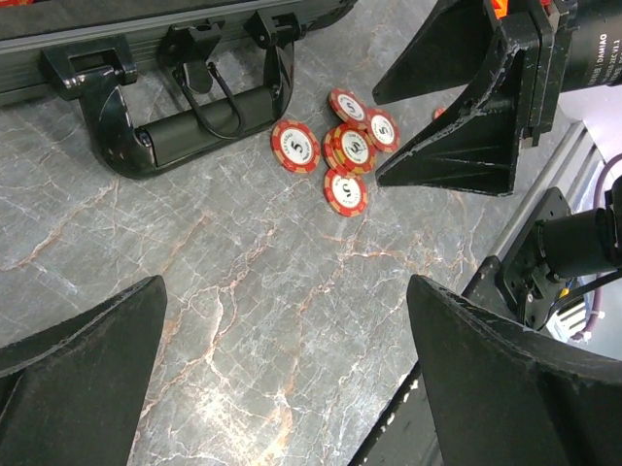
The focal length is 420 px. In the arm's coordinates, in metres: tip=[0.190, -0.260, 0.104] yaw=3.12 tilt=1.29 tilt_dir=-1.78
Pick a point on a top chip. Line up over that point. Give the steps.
Top chip: pixel (349, 107)
Spot straight below the gripper: (193, 321)
Gap right in the picture ≈ 0.110 m
Gap up in the picture ≈ 0.173 m
Picture right, in the arm's axes = (cos(yaw), sin(yaw)) = (cos(3.12), sin(3.12)) = (-1.000, 0.022)
Picture up, in the arm's axes = (-sin(yaw), cos(yaw)) = (-0.022, -1.000)
Move = gap right × picture right + gap up × picture up = 0.110 × (-1.000, 0.022) + 0.173 × (-0.022, -1.000) = (-0.114, -0.171) m
Target = tip + move = (0.190, -0.260) + (-0.114, -0.171) = (0.076, -0.431) m
Distance to move = √((-0.114)² + (-0.171)²) = 0.206 m
Lined up before the move (within 0.02 m)? 0.206 ≥ 0.02, so no
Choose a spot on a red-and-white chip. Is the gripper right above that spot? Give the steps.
Red-and-white chip: pixel (294, 143)
Spot straight below the gripper: (193, 321)
Gap right in the picture ≈ 0.062 m
Gap up in the picture ≈ 0.126 m
Picture right, in the arm's axes = (cos(yaw), sin(yaw)) = (cos(3.12), sin(3.12)) = (-1.000, 0.022)
Picture up, in the arm's axes = (-sin(yaw), cos(yaw)) = (-0.022, -1.000)
Move = gap right × picture right + gap up × picture up = 0.062 × (-1.000, 0.022) + 0.126 × (-0.022, -1.000) = (-0.065, -0.125) m
Target = tip + move = (0.190, -0.260) + (-0.065, -0.125) = (0.125, -0.385) m
Distance to move = √((-0.065)² + (-0.125)²) = 0.141 m
Lined up (within 0.02 m)? 0.141 ≥ 0.02, so no
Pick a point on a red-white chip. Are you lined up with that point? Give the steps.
Red-white chip: pixel (383, 130)
Spot straight below the gripper: (193, 321)
Gap right in the picture ≈ 0.149 m
Gap up in the picture ≈ 0.168 m
Picture right, in the arm's axes = (cos(yaw), sin(yaw)) = (cos(3.12), sin(3.12)) = (-1.000, 0.022)
Picture up, in the arm's axes = (-sin(yaw), cos(yaw)) = (-0.022, -1.000)
Move = gap right × picture right + gap up × picture up = 0.149 × (-1.000, 0.022) + 0.168 × (-0.022, -1.000) = (-0.153, -0.165) m
Target = tip + move = (0.190, -0.260) + (-0.153, -0.165) = (0.037, -0.425) m
Distance to move = √((-0.153)² + (-0.165)²) = 0.225 m
Lined up (within 0.02 m)? 0.225 ≥ 0.02, so no
